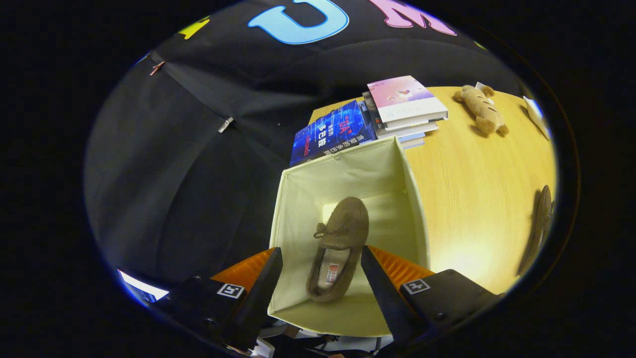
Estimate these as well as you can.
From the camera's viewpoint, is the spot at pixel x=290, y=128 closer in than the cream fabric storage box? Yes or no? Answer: no
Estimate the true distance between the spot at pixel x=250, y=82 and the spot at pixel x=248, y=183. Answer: 24.4in
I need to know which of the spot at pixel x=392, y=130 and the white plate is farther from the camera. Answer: I can't answer that: there isn't a white plate in the photo.
